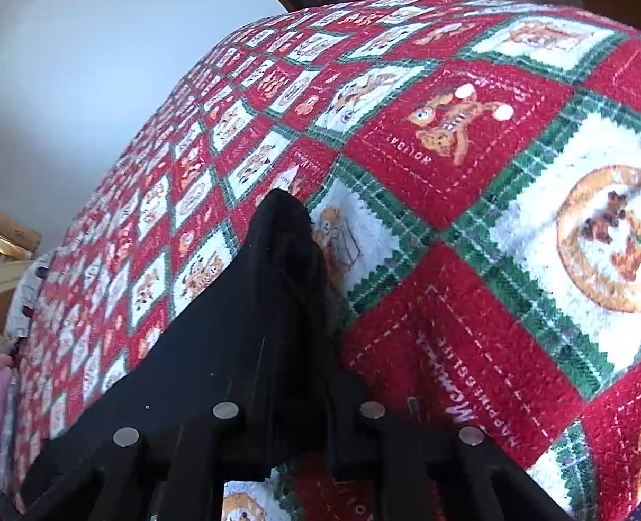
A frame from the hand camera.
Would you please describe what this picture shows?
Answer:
A black gripper is at a piece of black fabric in front of a red, green and white patchwork-patterned bed covering with teddy bear and gingerbread-style designs, with a pale wall behind it.
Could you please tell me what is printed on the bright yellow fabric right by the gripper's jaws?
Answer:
The fabric right by the gripper's jaws is actually plain black, not yellow.
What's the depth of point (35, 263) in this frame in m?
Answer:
1.186
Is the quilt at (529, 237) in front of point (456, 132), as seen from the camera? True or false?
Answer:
true
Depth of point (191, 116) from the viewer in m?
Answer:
0.652
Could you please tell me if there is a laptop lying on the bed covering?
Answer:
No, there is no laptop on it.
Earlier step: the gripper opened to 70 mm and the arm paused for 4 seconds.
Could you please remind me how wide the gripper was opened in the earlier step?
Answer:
70 mm
